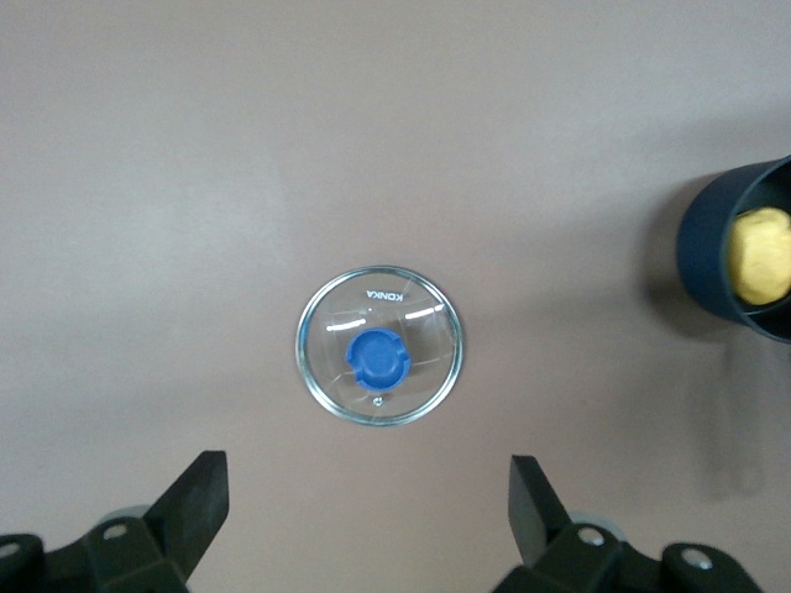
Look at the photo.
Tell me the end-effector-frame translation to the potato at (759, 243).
Right 33.4 centimetres; up 9.1 centimetres; forward 27.3 centimetres.
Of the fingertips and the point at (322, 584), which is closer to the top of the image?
The fingertips.
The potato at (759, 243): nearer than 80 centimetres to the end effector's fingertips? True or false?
True.
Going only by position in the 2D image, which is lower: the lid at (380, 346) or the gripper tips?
The gripper tips.
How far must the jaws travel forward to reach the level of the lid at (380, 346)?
28.6 centimetres.
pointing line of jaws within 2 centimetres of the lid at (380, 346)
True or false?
True.
